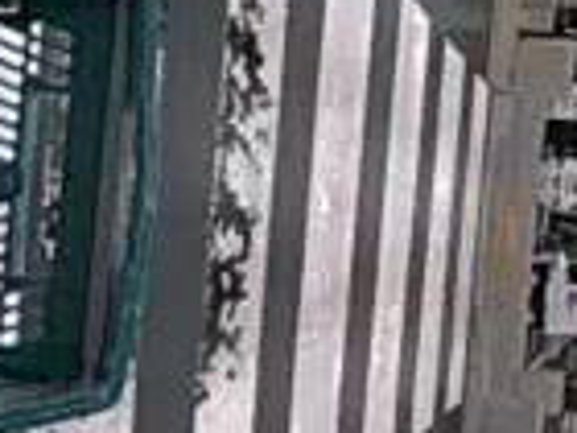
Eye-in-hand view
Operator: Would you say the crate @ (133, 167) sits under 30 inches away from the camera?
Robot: yep
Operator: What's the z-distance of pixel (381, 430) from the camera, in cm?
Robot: about 429.3 centimetres
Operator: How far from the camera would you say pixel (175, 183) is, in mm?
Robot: about 2305 millimetres
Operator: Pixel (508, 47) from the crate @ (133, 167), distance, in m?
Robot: about 6.204 metres
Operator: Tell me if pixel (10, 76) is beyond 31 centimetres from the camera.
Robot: yep
